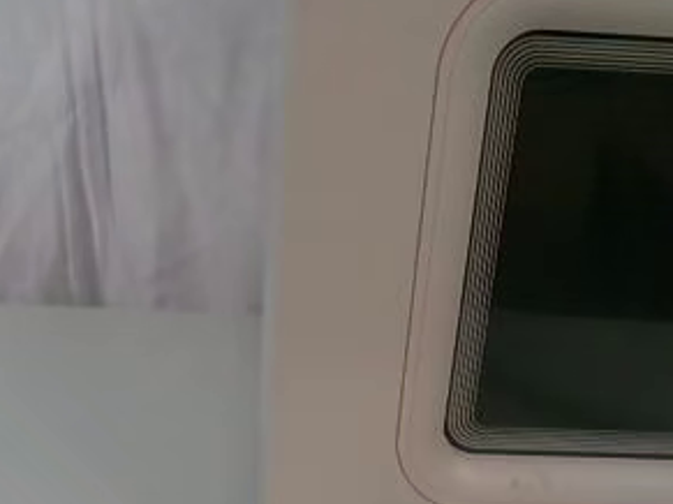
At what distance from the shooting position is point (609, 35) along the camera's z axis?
24.4 cm

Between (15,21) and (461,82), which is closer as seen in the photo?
(461,82)

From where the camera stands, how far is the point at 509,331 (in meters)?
0.274

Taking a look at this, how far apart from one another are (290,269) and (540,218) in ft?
0.234

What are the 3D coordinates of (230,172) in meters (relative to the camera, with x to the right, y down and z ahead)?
(-0.072, -0.053, 0.625)

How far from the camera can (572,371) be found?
0.920 feet

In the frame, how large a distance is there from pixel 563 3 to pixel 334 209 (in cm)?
7.6

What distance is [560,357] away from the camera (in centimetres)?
27.8

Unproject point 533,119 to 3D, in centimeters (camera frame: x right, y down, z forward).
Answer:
(5.2, -3.5, 25.1)

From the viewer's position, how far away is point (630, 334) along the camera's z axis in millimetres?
278

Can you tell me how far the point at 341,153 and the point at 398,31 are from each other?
3.4 cm

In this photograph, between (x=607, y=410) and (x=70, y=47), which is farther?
(x=70, y=47)

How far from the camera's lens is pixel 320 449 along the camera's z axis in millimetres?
275

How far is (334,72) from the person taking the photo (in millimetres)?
238

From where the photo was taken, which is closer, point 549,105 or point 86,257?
point 549,105

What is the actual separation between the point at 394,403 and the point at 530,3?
11.6cm

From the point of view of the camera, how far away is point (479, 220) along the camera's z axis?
25.9cm

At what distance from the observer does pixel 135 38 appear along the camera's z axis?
596 millimetres

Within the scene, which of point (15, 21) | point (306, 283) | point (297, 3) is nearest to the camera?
point (297, 3)

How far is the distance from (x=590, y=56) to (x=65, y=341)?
1.233ft

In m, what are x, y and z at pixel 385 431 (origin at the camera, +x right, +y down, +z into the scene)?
(0.015, 0.054, 0.275)

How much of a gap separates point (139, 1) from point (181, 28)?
0.030 meters

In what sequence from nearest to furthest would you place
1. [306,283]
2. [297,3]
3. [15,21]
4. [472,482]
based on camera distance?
1. [297,3]
2. [306,283]
3. [472,482]
4. [15,21]
